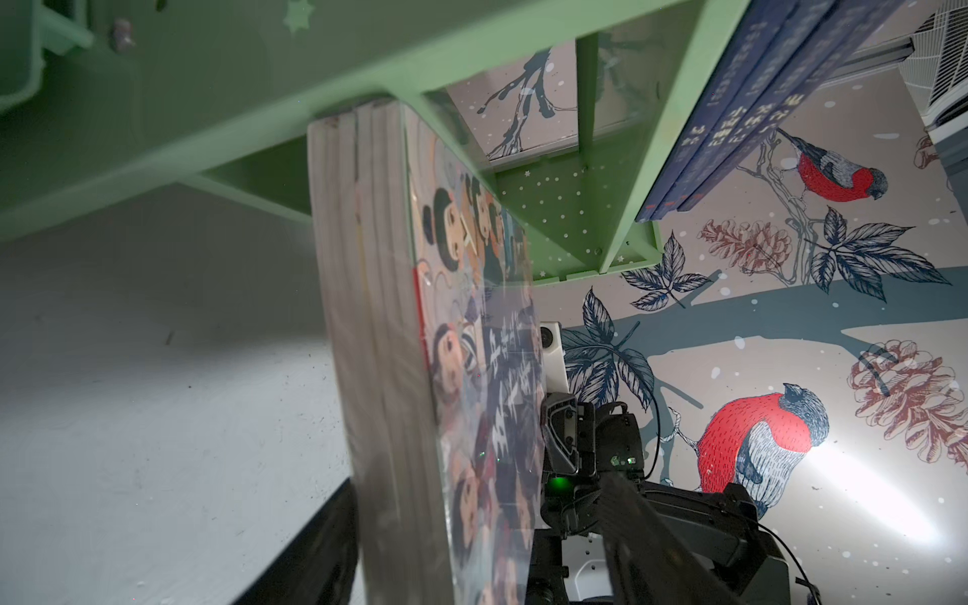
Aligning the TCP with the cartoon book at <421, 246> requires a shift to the left.
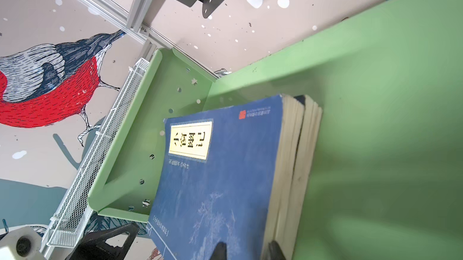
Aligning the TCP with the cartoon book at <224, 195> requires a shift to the left.
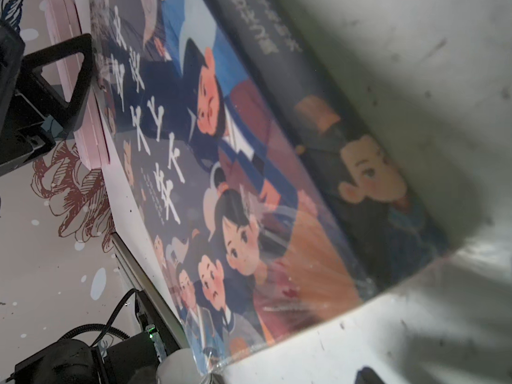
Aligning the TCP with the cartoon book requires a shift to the right.
